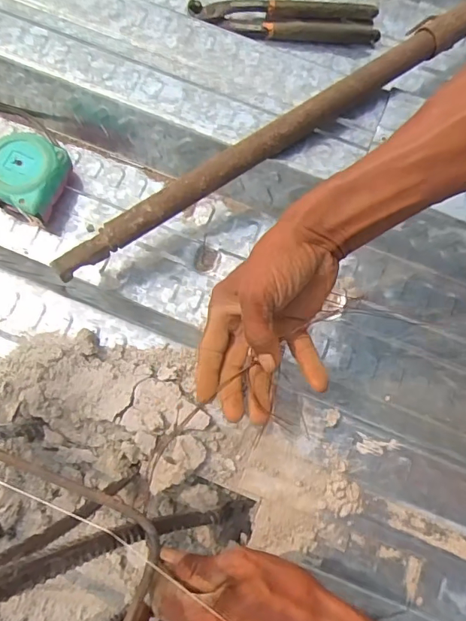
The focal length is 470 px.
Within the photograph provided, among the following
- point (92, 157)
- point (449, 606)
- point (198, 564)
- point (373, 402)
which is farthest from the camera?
point (92, 157)

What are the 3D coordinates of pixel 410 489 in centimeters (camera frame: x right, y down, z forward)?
(14.9, 15.1, 39.4)

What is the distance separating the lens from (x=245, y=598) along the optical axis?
0.902 feet

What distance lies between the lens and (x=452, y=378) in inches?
18.28

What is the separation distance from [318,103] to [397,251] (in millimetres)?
165

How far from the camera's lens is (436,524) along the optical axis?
0.39 meters

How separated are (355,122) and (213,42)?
0.17 metres

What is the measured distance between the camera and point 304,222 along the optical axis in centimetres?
33.9

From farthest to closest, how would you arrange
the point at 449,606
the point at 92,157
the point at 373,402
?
1. the point at 92,157
2. the point at 373,402
3. the point at 449,606

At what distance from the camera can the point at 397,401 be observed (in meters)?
0.46

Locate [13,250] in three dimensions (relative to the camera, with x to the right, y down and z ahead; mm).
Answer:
(-229, -62, 480)

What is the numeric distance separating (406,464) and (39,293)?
351mm

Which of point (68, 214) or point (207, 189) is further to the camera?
point (68, 214)

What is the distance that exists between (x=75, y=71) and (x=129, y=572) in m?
0.48

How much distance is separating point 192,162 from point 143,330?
19.2 cm

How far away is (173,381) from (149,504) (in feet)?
0.34

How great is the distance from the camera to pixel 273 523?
0.38m

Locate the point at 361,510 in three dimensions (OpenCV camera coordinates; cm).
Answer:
(10.6, 16.6, 38.7)

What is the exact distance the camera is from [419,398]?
459 millimetres

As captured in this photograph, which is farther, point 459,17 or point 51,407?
point 459,17

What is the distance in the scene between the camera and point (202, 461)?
0.39 metres

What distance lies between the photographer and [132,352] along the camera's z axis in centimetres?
40.5

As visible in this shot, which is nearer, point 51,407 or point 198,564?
point 198,564
